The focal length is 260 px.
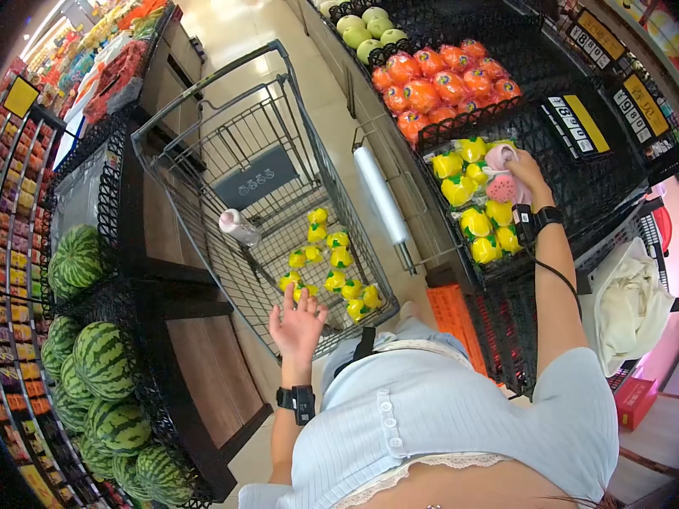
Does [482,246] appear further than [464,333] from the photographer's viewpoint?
No

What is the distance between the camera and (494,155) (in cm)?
44.5

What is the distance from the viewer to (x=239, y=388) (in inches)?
42.53

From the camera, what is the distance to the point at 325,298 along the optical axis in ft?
3.020

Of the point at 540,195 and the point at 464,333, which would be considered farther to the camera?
the point at 464,333

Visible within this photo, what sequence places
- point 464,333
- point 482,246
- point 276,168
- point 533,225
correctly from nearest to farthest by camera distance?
point 533,225 < point 482,246 < point 276,168 < point 464,333

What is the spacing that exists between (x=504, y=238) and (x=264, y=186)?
29.20 inches

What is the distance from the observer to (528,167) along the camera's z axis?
0.400 metres

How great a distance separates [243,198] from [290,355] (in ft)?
2.035

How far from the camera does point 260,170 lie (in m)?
0.801

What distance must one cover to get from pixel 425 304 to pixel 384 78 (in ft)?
3.709

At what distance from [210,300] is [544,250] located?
1345 mm

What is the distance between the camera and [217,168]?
726mm

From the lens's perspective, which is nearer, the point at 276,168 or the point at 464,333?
the point at 276,168

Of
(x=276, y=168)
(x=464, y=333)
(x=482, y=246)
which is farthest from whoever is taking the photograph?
(x=464, y=333)

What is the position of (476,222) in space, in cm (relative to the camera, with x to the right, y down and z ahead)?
(28.6, -6.7, 49.0)

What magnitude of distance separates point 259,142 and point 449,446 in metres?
0.832

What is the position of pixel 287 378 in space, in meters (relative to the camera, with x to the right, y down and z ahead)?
(-0.093, 0.217, 0.415)

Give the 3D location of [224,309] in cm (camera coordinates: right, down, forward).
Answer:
(-62.7, 29.8, 130.0)

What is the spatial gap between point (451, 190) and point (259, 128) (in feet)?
1.856

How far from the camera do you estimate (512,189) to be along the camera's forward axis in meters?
0.426

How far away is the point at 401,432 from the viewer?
7.31 inches

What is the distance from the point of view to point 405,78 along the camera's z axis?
0.506 metres
